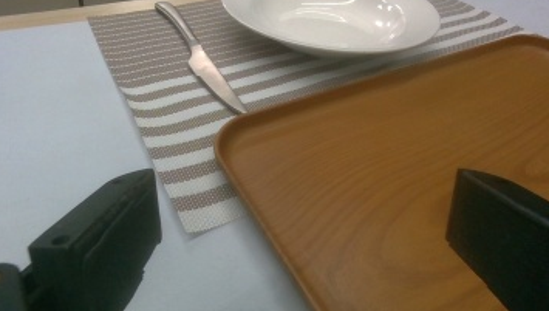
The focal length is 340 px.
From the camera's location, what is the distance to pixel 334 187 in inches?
7.83

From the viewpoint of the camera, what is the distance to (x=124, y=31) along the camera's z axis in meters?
0.33

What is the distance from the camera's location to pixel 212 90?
263mm

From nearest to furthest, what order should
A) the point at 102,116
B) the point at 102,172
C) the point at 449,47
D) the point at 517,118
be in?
the point at 102,172
the point at 102,116
the point at 517,118
the point at 449,47

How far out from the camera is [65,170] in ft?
0.64

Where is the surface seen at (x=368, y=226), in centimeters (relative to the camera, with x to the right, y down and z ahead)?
(5.1, 3.9, 18.1)

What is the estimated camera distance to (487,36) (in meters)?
0.38

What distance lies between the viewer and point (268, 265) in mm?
165

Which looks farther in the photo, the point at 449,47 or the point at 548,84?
the point at 449,47

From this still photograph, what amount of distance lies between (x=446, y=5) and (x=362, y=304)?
0.44 metres

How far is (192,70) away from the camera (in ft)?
0.93

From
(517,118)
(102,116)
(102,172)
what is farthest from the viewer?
(517,118)

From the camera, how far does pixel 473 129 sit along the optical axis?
24.9cm

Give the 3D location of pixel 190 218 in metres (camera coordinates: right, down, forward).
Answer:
(-0.045, 0.034, 0.179)

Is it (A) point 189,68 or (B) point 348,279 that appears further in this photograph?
(A) point 189,68

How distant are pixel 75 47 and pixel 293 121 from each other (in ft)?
0.71

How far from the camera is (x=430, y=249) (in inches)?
6.83

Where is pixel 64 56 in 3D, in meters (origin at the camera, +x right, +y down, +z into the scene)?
(-0.184, -0.087, 0.292)

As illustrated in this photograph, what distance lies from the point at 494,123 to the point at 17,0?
138.8 cm

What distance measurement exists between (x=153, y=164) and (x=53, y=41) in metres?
0.20

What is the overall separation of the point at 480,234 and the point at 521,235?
0.01 metres

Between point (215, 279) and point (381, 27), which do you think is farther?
point (381, 27)
